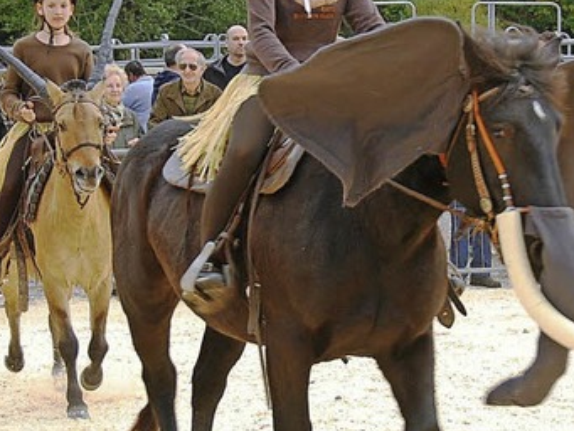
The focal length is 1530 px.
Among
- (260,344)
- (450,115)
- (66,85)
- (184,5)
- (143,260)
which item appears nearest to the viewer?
(450,115)

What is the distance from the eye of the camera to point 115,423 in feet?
33.1

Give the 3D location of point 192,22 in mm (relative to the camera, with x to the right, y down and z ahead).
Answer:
(-2379, -4870, 38678)

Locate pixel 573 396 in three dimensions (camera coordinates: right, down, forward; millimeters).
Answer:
(1890, 1197, 10285)

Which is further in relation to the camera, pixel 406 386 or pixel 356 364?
pixel 356 364

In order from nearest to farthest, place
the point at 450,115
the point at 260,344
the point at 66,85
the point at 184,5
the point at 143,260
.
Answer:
1. the point at 450,115
2. the point at 260,344
3. the point at 143,260
4. the point at 66,85
5. the point at 184,5

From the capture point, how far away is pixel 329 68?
19.6ft

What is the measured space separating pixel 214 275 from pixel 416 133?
1.44m

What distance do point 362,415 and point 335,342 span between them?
355cm

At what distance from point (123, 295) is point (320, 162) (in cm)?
245

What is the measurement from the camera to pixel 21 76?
35.1 ft

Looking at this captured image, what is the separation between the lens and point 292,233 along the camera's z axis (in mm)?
6363

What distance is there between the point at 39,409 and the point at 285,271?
461 cm

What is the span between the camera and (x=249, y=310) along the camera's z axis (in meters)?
6.66

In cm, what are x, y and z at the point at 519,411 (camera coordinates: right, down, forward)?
(146, 123, 977)

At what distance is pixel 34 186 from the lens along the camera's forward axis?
10.7 m

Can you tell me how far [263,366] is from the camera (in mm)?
6716

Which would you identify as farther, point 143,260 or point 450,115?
point 143,260

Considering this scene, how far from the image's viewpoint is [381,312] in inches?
244

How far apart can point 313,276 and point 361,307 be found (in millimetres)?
227

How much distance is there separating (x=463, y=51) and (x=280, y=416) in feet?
5.96

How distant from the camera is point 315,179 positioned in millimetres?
6414

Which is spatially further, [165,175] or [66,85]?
[66,85]
